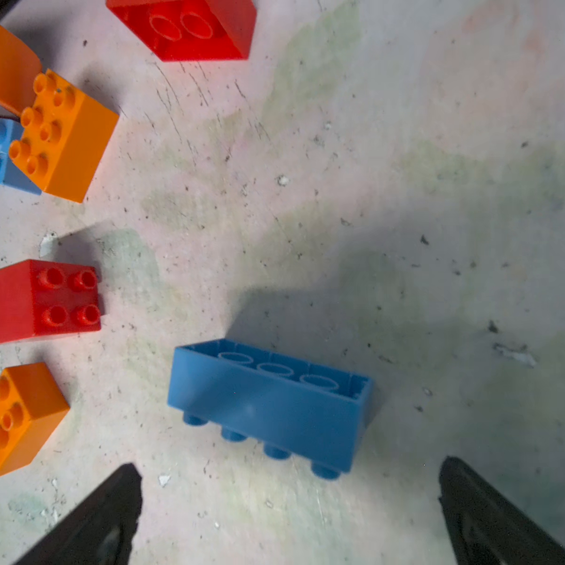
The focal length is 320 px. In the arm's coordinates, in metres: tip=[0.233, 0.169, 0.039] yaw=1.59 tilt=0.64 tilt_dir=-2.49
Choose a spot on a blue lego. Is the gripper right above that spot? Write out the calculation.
Blue lego: at (266, 406)
Going straight down, the gripper lands at: (286, 470)
Gap right in the picture ≈ -0.005 m
Gap up in the picture ≈ 0.018 m
Picture right, in the arm's axes = (cos(yaw), sin(yaw)) = (cos(1.59), sin(1.59)) = (-0.019, 1.000)
Picture up, in the arm's axes = (-sin(yaw), cos(yaw)) = (-1.000, -0.019)
Move = gap right * picture right + gap up * picture up = -0.005 * (-0.019, 1.000) + 0.018 * (-1.000, -0.019) = (-0.018, -0.005) m
Target = tip + move = (0.233, 0.169) + (-0.018, -0.005) = (0.215, 0.164) m
Distance to move = sqrt((-0.018)^2 + (-0.005)^2) = 0.019 m
Lined up (within 0.02 m)? 0.019 < 0.02, so yes
